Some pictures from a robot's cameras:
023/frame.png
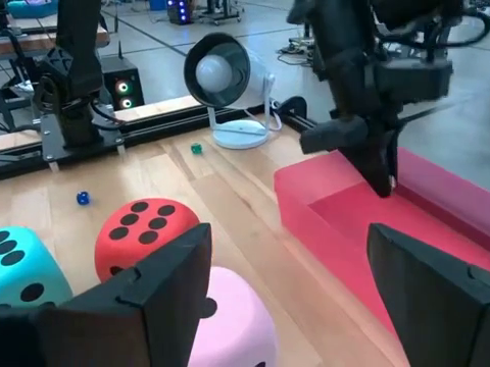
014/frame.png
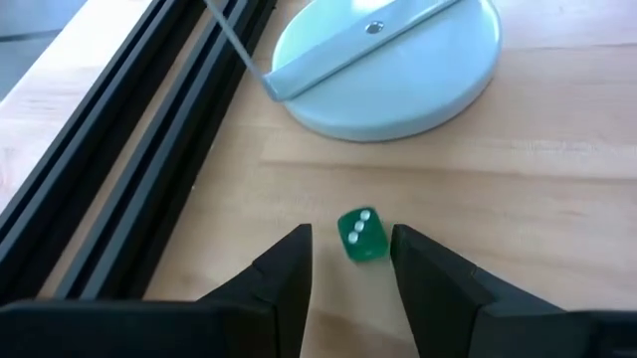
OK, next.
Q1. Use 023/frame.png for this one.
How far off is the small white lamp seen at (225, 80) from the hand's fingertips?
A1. 17.6 in

